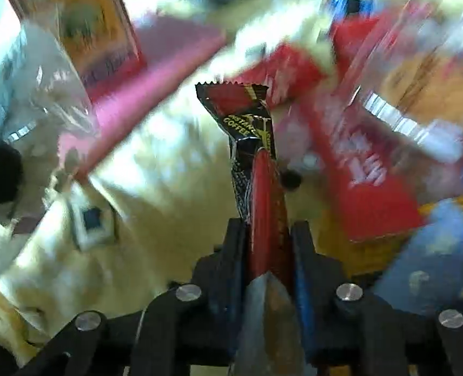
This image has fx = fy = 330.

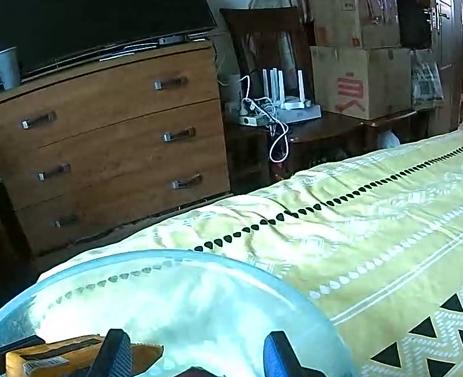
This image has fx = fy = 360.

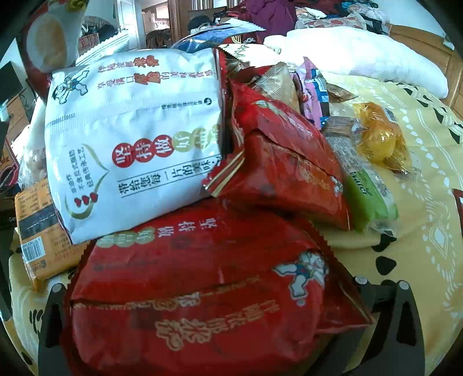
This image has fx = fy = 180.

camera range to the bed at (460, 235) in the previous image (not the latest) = 55 centimetres.
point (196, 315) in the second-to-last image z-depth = 39 centimetres.
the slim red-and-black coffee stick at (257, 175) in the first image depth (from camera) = 12 centimetres.
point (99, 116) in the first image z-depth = 24 centimetres.
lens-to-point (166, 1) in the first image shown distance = 35 centimetres.
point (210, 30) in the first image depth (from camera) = 28 centimetres.
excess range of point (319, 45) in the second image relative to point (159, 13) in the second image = 38 centimetres.
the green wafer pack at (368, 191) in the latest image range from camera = 9 centimetres.
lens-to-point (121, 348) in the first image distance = 7 centimetres.
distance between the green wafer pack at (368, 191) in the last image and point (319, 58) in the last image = 55 centimetres.
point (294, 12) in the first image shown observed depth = 27 centimetres.
